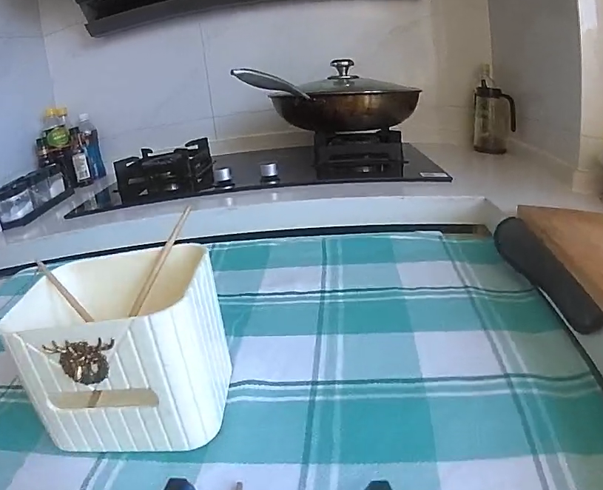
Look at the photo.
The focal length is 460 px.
1. How far do you reckon the cream ribbed utensil holder at (129,361) is from the surface at (364,294)? Report lengths in cm. Answer in JSON.
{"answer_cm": 31.2}
2. How far do you reckon the lidded wok at (344,106) is from the surface at (234,420)? Report lengths in cm. Answer in JSON.
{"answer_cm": 65.6}
3. How far do you reckon the surface at (592,448) is from the surface at (246,311)? Report lengths in cm. Answer in JSON.
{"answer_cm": 38.7}
4. How far do you reckon the surface at (100,125) is from the surface at (81,386)? Report lengths in cm. Answer in JSON.
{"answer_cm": 114.5}
5. Which lies at the greater depth: the surface at (81,386) or the lidded wok at (344,106)? Answer in JSON.
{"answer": "lidded wok at (344,106)"}
6. Estimate the distance between the camera and the cream ribbed utensil holder at (129,361). Report lengths in cm. Answer in JSON.
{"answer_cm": 28.4}
7. In terms of depth, which comes first from the camera: the surface at (246,311) or the surface at (234,420)? Answer in JSON.
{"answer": "surface at (234,420)"}
